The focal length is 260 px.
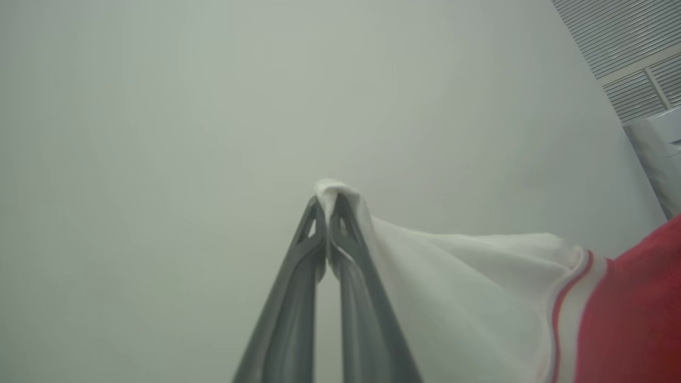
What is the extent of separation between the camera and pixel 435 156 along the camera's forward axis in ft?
2.06

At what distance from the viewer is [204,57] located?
0.61 m

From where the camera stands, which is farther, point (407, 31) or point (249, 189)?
point (407, 31)

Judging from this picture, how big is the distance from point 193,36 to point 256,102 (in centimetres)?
22.5

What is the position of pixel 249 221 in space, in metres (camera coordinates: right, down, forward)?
(-0.195, 0.083, 0.566)

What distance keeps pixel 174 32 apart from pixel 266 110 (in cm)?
29.1

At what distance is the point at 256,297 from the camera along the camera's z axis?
57.7cm

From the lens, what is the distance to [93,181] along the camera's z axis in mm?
533

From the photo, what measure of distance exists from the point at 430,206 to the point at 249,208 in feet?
1.38

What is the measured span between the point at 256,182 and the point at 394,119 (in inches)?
13.93

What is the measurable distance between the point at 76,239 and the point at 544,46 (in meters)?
1.20

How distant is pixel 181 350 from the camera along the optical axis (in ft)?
1.75

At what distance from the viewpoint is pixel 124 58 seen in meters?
0.58

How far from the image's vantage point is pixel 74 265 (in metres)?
0.51

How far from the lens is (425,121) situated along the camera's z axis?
63.2cm

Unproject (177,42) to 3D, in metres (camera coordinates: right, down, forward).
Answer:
(-0.382, -0.333, 0.602)

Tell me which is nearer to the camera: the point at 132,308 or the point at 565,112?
the point at 132,308

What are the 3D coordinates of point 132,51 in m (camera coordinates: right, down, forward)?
(-0.479, -0.305, 0.583)

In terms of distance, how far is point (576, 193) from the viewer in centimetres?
76.0

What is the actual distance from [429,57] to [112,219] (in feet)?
2.67

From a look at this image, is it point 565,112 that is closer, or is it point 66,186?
point 66,186
